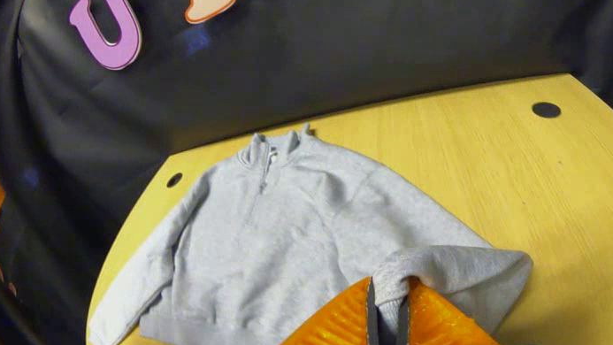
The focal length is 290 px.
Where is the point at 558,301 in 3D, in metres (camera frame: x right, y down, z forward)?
(0.232, 0.154, 0.169)

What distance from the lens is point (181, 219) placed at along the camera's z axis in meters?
0.494

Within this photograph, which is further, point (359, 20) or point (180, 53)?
point (180, 53)

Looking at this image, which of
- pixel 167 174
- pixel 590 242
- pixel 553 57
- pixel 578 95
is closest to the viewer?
pixel 590 242

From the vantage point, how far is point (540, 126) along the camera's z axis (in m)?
0.340

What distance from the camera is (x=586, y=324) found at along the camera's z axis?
0.430 ft

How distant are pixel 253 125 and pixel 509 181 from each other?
0.565 meters

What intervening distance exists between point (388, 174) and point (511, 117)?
0.851 ft

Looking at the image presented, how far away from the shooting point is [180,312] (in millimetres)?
336

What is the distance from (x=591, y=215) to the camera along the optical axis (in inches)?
8.08

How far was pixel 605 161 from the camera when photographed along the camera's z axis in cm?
23.5

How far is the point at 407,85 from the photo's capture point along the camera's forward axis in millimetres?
539

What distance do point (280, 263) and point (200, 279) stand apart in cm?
14.2

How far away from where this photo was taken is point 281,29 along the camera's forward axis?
1.635 ft

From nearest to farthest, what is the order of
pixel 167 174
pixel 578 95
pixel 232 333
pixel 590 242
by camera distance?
pixel 590 242
pixel 232 333
pixel 578 95
pixel 167 174

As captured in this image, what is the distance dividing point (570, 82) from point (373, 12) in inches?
18.12

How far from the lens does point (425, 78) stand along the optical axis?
0.518 m

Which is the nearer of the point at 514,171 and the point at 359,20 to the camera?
the point at 514,171

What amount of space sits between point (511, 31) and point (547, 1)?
126mm

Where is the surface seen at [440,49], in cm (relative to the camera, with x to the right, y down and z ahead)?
(25.0, -28.0, 46.5)

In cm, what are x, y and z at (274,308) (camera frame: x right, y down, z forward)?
(-4.9, 18.0, 30.3)

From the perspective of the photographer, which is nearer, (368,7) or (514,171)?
(514,171)

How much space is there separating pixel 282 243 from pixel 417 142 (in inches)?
10.92
